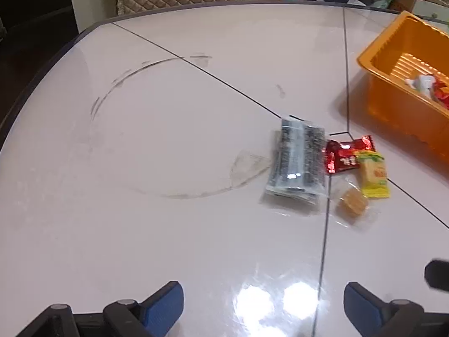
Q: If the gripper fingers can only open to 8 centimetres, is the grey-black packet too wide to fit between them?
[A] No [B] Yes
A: A
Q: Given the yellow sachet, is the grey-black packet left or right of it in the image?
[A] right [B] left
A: B
